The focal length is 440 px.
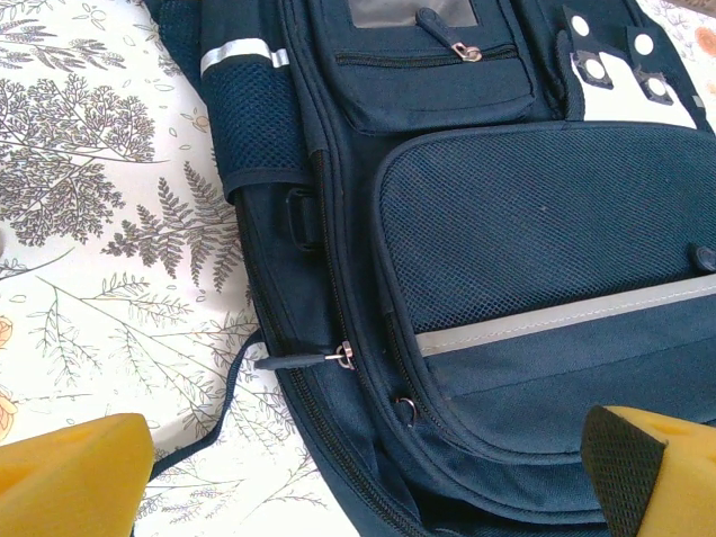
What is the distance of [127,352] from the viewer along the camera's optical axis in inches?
8.93

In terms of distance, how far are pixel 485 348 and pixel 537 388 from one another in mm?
27

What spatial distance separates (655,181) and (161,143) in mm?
283

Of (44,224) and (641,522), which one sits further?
(44,224)

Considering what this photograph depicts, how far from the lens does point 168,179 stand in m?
0.259

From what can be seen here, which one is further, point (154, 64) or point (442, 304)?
point (154, 64)

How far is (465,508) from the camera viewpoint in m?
0.190

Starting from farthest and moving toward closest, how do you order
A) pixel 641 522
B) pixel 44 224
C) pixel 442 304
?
pixel 44 224
pixel 442 304
pixel 641 522

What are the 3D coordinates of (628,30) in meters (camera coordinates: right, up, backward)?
(0.183, 0.160, -0.292)

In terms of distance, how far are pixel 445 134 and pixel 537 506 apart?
0.173 metres

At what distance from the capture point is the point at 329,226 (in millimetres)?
208

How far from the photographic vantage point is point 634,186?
0.232 metres

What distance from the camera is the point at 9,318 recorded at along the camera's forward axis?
216mm

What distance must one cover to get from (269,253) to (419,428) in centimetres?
10.8

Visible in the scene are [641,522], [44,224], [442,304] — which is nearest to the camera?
[641,522]

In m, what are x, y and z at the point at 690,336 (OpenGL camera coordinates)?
(0.156, -0.032, -0.202)

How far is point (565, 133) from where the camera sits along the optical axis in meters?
0.234

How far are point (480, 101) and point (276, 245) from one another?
0.133m

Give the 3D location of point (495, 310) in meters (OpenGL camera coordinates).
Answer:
(0.061, -0.018, -0.192)

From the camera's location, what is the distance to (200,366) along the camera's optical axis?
0.235m

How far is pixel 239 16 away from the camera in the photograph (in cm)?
24.6

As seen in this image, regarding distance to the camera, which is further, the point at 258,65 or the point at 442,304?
the point at 258,65

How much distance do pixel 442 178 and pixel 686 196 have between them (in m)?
0.142
